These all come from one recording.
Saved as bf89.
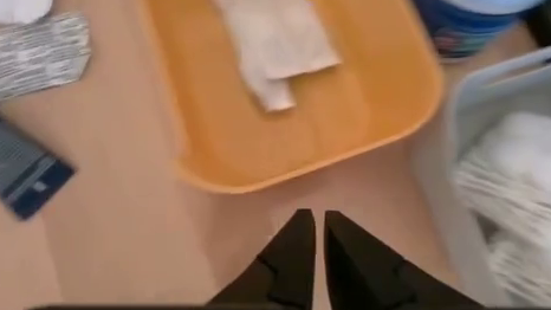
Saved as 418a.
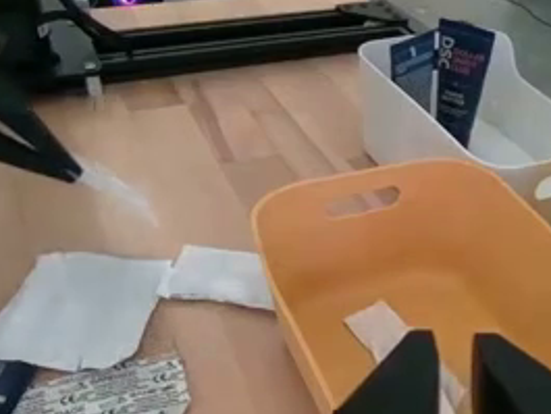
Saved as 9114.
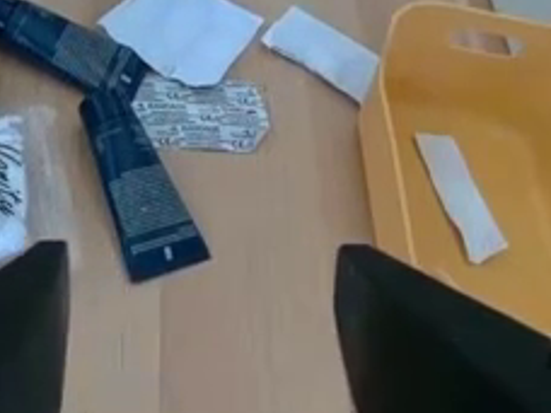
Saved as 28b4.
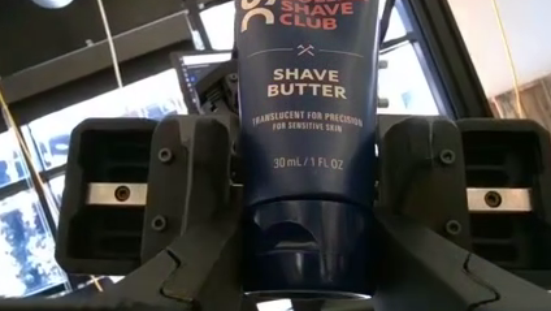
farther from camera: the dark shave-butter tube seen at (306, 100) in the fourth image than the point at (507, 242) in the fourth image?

no

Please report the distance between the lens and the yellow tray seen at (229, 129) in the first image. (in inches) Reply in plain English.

The distance between the lens and the yellow tray seen at (229, 129) in the first image is 10.5 in.

